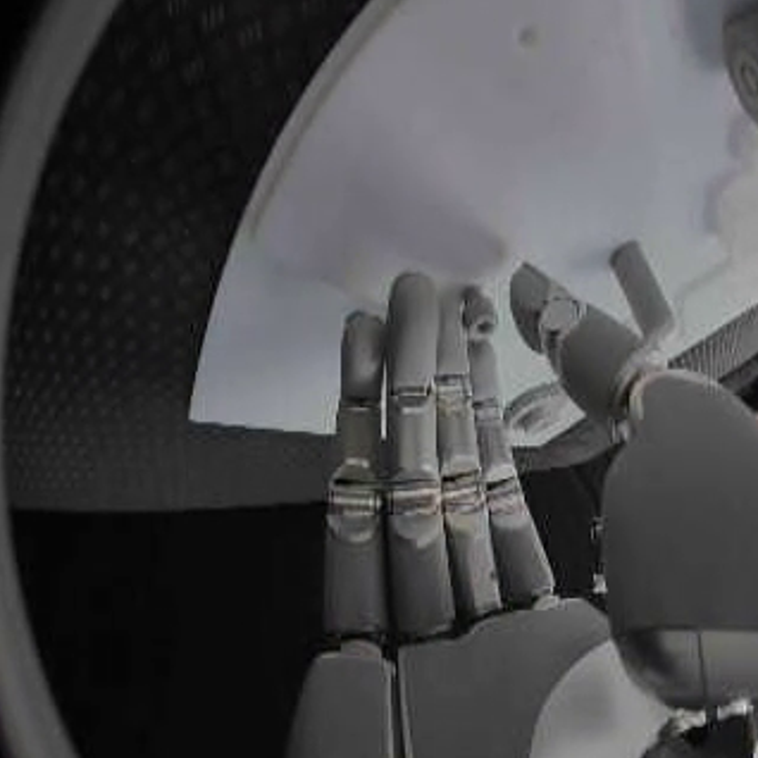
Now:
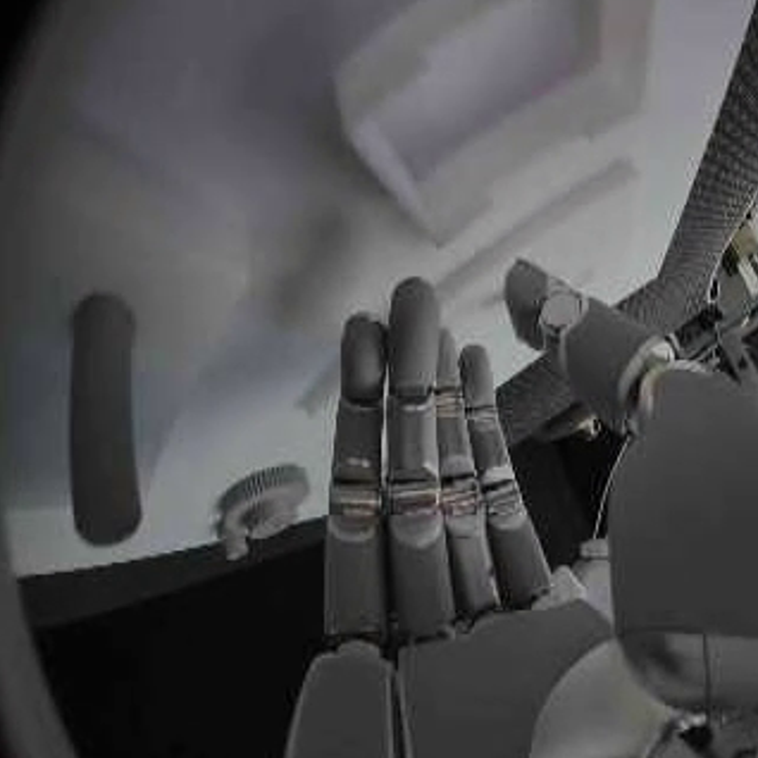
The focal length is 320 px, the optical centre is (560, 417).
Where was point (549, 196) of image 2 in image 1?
[755, 239]
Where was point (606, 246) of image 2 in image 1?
out of view
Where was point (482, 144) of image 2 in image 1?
[743, 218]
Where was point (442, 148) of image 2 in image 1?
[732, 219]
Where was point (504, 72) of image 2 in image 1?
out of view
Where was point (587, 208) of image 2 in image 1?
out of view
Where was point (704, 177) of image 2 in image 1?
out of view
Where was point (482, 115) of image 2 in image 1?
[748, 207]
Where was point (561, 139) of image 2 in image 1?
out of view
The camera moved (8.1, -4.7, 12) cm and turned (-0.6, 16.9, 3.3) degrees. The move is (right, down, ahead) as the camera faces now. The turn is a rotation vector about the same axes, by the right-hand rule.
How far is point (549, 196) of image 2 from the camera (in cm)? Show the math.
In image 1: (755, 239)
Lens distortion: too large to triangulate
Estimated depth ≈ 11.6 cm
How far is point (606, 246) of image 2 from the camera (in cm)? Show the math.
In image 1: out of view, so can't triangulate
Estimated depth ≈ 17.8 cm
